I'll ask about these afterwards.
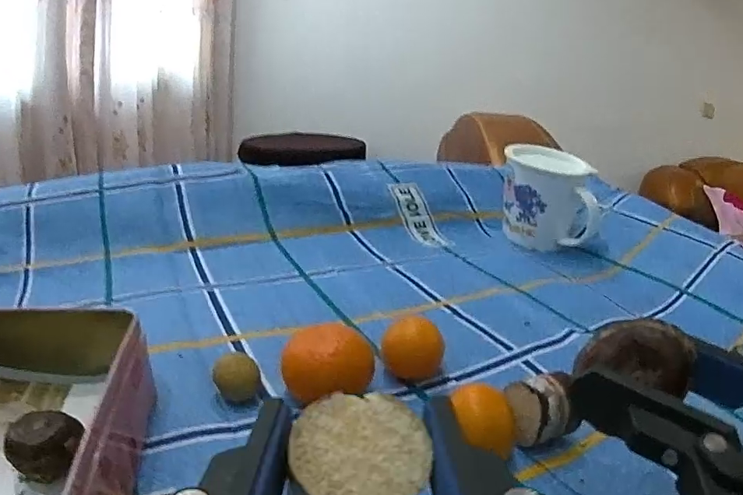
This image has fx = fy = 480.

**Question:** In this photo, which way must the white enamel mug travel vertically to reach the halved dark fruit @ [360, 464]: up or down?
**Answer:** down

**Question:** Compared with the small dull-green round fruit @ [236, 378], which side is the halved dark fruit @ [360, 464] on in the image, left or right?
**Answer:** right

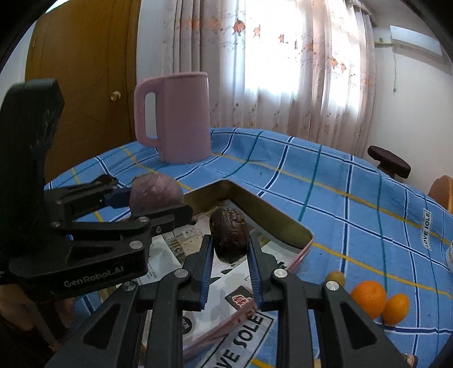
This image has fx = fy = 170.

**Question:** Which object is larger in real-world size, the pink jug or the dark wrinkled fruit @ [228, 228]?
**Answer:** the pink jug

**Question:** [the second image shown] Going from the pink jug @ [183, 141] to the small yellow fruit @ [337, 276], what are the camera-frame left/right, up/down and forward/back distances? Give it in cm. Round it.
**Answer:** 22 centimeters right, 21 centimeters down and 23 centimeters back

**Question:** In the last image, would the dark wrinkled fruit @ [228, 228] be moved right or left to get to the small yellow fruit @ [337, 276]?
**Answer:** right

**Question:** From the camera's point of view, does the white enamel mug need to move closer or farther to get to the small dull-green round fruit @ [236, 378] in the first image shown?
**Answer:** closer

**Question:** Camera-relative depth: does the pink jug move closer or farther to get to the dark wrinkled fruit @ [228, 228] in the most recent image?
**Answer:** closer

